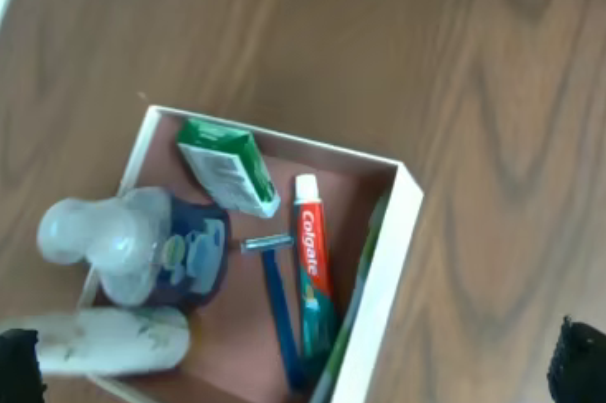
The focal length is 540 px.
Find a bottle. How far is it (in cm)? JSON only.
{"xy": [151, 238], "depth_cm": 34.4}
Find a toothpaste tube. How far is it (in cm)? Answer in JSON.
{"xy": [311, 245], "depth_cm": 39.8}
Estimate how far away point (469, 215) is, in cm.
38.2
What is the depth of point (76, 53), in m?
0.564
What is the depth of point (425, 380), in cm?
36.5
